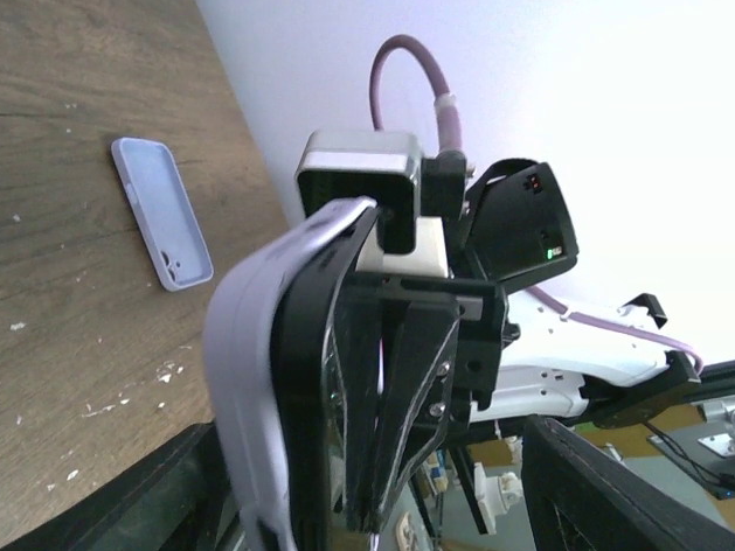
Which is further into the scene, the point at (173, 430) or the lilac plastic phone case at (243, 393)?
The point at (173, 430).
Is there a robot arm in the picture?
Yes, there is.
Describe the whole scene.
A white and black robot arm reaches in from the right, its gripper holding a lilac and black object. A pale lilac phone case lies on a brown wood-grain surface dotted with small white specks. Behind the arm are a plain white wall and some clutter lower down.
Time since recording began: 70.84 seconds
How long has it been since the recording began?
It has been 70.84 seconds since the recording began.
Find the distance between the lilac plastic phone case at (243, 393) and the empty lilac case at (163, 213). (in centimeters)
44.0 centimeters.
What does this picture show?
A robot arm with a black gripper holds a lilac and black object near a wooden surface with a pale lilac phone case on it.
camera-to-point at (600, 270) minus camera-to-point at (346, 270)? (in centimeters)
64.0 centimeters.
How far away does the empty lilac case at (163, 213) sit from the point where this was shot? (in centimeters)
45.9 centimeters.
